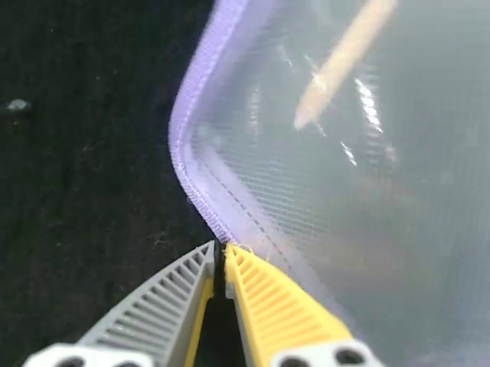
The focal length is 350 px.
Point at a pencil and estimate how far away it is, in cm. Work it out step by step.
Pixel: (344, 60)
Opposite edges: (330, 53), (352, 68)
Size in the image = √((352 − 330)² + (68 − 53)²) = 27 px
Physical size ≈ 1.1 cm
Distance from the camera = focal length × physical size ÷ size in the image = 350 × 1.1 ÷ 27 = 14.3 cm
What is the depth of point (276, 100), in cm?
14.6
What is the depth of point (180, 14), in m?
0.14
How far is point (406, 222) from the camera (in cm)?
14.0
